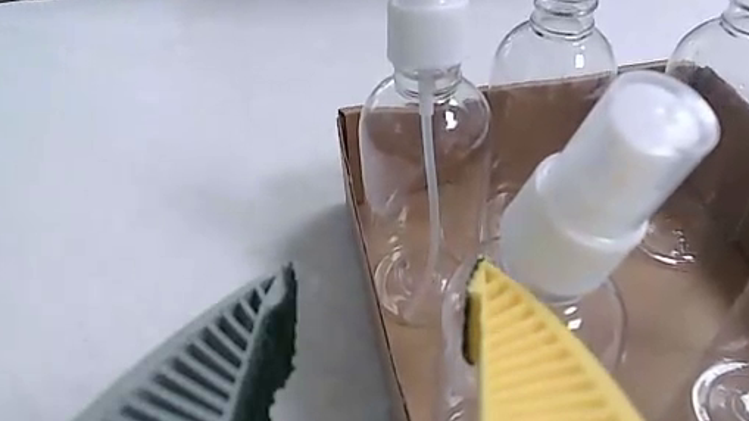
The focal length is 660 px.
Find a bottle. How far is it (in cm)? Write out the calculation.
Location: (424, 117)
Edges: (362, 113), (489, 113)
Span in pixels = 489 - 362 = 127 px
Actual span ≈ 4.0 cm
Depth = focal length × actual span / span in pixels = 660 × 4.0 / 127 = 20.8 cm
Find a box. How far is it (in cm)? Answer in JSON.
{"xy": [676, 306], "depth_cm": 25.7}
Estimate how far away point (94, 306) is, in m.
0.276
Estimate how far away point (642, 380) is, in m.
0.234
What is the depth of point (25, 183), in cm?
33.5
